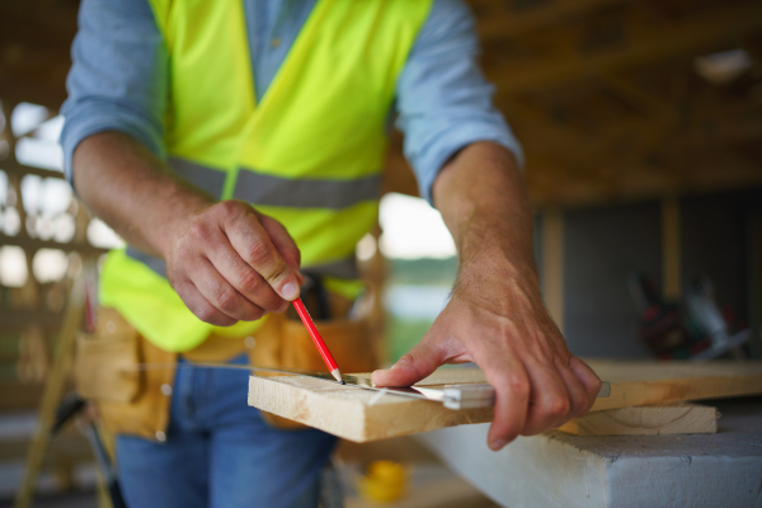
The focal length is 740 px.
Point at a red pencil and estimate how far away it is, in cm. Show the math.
Pixel: (318, 339)
Endpoints: (296, 299), (342, 384)
Span in the image = sqrt((342 - 296)^2 + (384 - 299)^2) = 97 px
Actual span: about 7.2 cm
Distance from the camera = focal length * actual span / span in the image = 740 * 7.2 / 97 = 54.9 cm
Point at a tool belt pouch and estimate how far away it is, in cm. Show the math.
Pixel: (122, 376)
Endpoints: (98, 309), (151, 438)
Span in the image = sqrt((151 - 98)^2 + (438 - 309)^2) = 139 px
Actual span: about 14.5 cm
Distance from the camera = focal length * actual span / span in the image = 740 * 14.5 / 139 = 77.2 cm
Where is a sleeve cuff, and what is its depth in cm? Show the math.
Pixel: (455, 145)
Endpoints: (415, 170), (512, 133)
Span in the image = sqrt((512 - 415)^2 + (170 - 133)^2) = 104 px
Actual span: about 10.1 cm
Distance from the camera = focal length * actual span / span in the image = 740 * 10.1 / 104 = 71.9 cm
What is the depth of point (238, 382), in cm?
74.2
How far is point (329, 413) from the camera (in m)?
0.452
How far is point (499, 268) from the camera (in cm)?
55.3
